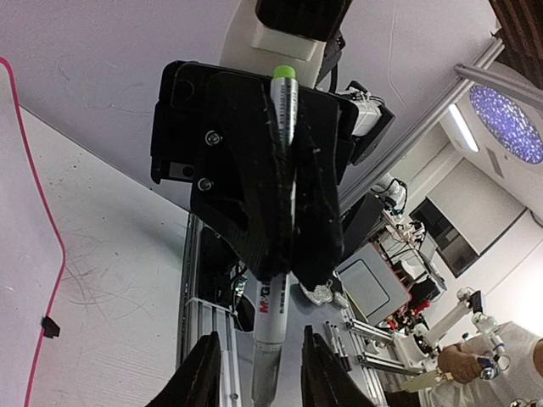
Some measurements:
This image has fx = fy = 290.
To point right at the marker near <283, 127>, the image-frame shift for the gripper is up.
The forward distance from the fingertips along the gripper's axis to the marker near <283, 127> is 3.0 cm.
The off-center distance of the marker near <283, 127> from the gripper centerline is 0.6 cm right.
